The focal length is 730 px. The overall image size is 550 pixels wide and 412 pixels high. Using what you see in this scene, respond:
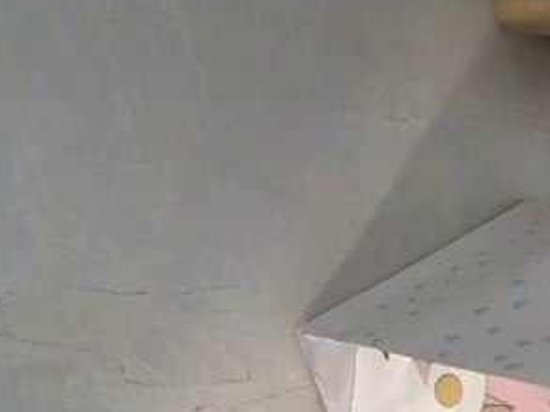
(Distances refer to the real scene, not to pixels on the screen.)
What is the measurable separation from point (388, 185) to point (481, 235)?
0.122ft

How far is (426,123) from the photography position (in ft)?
0.811

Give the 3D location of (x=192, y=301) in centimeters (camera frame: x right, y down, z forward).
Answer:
(-2.2, 2.6, 20.1)

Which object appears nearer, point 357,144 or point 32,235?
point 32,235

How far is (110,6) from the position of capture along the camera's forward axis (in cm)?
19.3

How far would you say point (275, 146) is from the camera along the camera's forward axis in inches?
8.53

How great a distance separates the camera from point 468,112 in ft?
0.844

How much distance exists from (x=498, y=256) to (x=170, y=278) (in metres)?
0.097

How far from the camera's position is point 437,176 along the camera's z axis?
24.8 centimetres

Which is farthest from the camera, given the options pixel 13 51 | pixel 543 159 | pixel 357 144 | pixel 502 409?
pixel 543 159

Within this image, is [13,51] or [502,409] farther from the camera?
[13,51]

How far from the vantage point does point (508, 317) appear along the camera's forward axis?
17.3 centimetres

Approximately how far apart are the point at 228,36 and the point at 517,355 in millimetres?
118

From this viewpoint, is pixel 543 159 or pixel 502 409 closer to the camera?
pixel 502 409

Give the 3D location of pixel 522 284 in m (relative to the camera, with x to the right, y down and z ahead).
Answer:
(0.065, 0.021, 0.190)

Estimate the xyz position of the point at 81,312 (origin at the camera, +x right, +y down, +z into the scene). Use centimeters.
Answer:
(-4.8, 2.7, 18.6)

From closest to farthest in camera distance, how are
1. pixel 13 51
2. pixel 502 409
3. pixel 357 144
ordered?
pixel 502 409
pixel 13 51
pixel 357 144

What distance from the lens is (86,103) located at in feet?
0.620

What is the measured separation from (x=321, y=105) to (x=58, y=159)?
0.082 m

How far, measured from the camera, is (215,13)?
0.209 metres

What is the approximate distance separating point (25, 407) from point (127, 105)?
0.079 meters

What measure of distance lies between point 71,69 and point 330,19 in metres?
0.084

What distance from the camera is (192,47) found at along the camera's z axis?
8.06 inches
